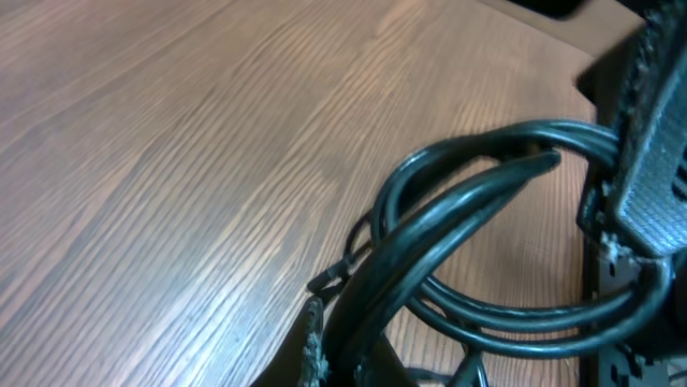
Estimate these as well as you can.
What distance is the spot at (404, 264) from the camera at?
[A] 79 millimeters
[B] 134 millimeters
A

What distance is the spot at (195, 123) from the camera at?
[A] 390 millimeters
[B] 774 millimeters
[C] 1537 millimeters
A

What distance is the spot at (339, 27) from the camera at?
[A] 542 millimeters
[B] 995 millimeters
A

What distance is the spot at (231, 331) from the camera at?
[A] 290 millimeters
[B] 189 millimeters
A

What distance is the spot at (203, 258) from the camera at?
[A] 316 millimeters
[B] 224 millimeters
A

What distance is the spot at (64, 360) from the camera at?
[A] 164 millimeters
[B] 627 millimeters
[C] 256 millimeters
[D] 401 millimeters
C

